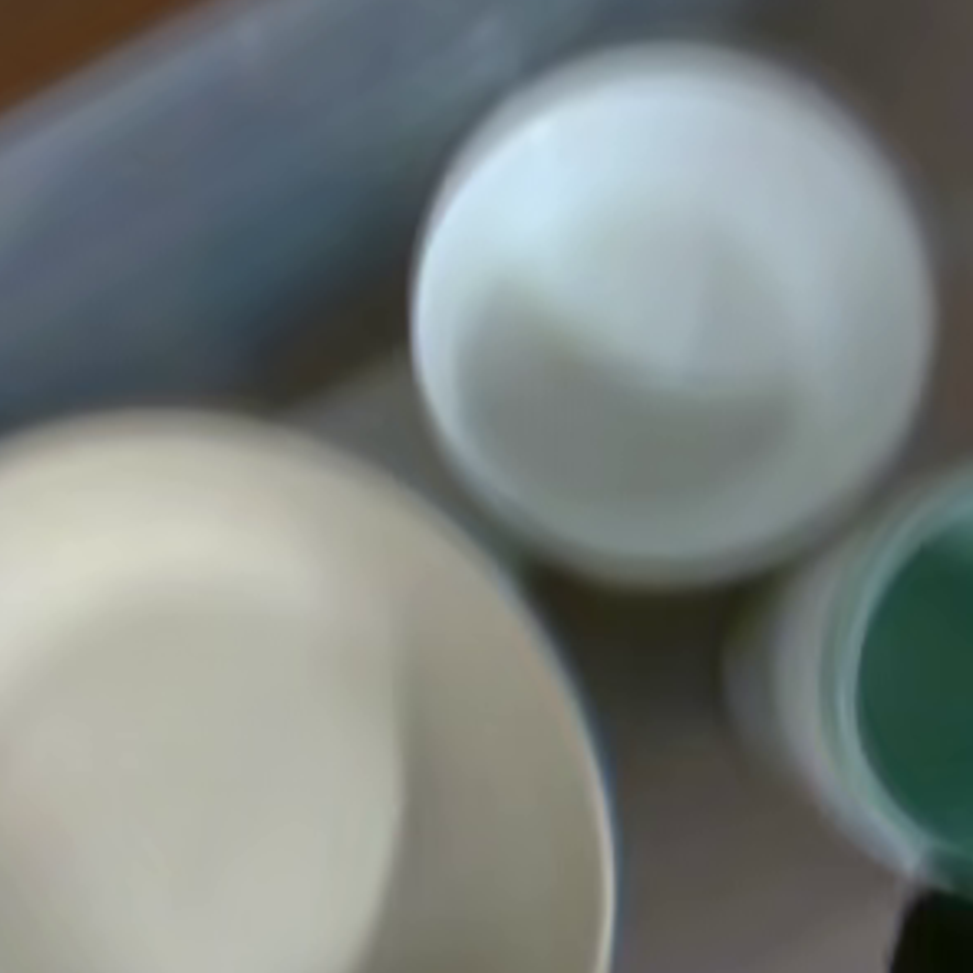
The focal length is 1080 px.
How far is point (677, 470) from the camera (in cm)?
28.9
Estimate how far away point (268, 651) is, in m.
0.29
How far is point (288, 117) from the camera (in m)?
0.22
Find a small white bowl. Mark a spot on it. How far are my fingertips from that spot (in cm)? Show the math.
Where the fingertips would meet: pixel (385, 935), depth: about 9.5 cm
Small white bowl: pixel (674, 291), depth: about 29.2 cm
Ahead = object depth - fingertip depth = 29.2 - 9.5 = 19.7 cm
Right of the fingertips: about 7.7 cm
Down from the fingertips: about -10.6 cm
Distance = sqrt(ahead^2 + right^2 + down^2) = sqrt(19.7^2 + 7.7^2 + (-10.6)^2) = 23.7 cm
